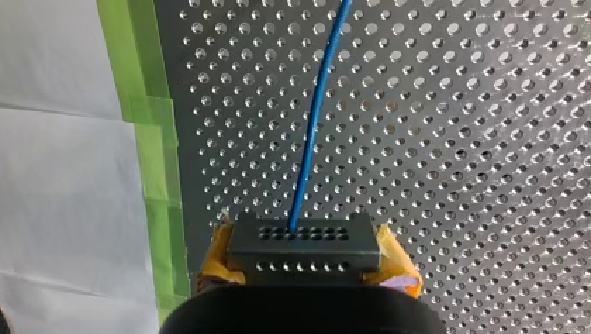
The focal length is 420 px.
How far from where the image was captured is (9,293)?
0.579 meters

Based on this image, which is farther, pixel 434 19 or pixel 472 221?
pixel 472 221

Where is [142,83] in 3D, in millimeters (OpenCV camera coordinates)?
(-135, -73, 380)

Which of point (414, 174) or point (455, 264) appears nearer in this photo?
point (414, 174)

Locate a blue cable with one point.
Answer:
(314, 126)

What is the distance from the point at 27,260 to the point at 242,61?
40.0 centimetres

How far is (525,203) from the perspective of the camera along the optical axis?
0.370 meters

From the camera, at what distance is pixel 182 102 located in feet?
1.249

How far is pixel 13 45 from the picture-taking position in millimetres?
389

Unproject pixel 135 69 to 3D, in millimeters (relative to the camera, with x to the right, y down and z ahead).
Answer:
(-139, -85, 375)

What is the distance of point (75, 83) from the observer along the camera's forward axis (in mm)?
393

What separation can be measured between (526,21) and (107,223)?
0.437 m

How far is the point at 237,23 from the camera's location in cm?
34.3

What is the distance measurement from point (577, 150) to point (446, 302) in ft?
0.619

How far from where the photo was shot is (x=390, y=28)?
32.5cm

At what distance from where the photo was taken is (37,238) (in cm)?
51.0

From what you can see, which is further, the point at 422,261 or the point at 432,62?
the point at 422,261

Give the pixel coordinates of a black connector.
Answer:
(304, 236)

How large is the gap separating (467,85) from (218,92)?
0.205 metres
